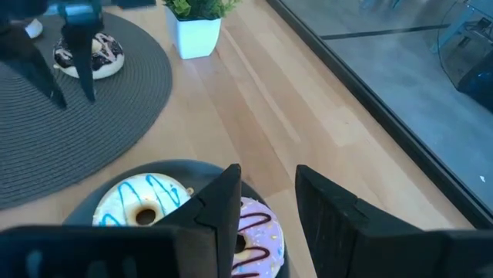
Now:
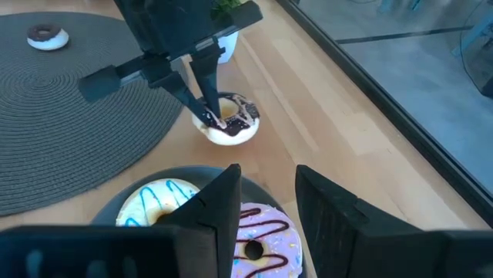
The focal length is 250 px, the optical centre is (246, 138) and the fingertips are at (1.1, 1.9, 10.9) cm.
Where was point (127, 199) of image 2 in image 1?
[105, 195]
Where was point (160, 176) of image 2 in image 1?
[140, 171]
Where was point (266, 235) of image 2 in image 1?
[248, 227]
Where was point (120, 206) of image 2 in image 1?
[97, 202]
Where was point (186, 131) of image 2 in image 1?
[169, 125]
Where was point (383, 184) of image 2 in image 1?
[363, 175]
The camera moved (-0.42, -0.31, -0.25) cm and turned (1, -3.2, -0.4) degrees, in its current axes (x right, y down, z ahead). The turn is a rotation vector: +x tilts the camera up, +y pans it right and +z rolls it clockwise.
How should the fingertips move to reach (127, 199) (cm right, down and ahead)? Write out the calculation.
Match in image 1: (105, 195)
Lens distortion: small
Without the rotation = (105, 195) rotated by (-1, 3.2, 0.4) degrees = (122, 197)
Shift in x = 122 − 127 = -5 px, too small to triangulate
Depth ≈ 22.4 cm
Right of the camera = (x − centre x) × depth / focal length = (127 − 246) × 22.4 / 250 = -10.7 cm
Down from the camera = (y − centre y) × depth / focal length = (199 − 138) × 22.4 / 250 = 5.5 cm
Offset = (right, down, depth) − fingertips = (-10.7, 5.5, 22.4) − (1.1, 1.9, 10.9) = (-11.8, 3.6, 11.5) cm
Between the fingers? no
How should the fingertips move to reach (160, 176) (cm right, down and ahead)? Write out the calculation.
Match in image 1: (140, 171)
Lens distortion: small
Without the rotation = (140, 171) rotated by (-1, 3.2, 0.4) degrees = (156, 174)
Shift in x = 156 − 160 = -4 px, too small to triangulate
Depth ≈ 25.0 cm
Right of the camera = (x − centre x) × depth / focal length = (160 − 246) × 25.0 / 250 = -8.6 cm
Down from the camera = (y − centre y) × depth / focal length = (176 − 138) × 25.0 / 250 = 3.8 cm
Offset = (right, down, depth) − fingertips = (-8.6, 3.8, 25.0) − (1.1, 1.9, 10.9) = (-9.7, 1.9, 14.1) cm
Between the fingers? no
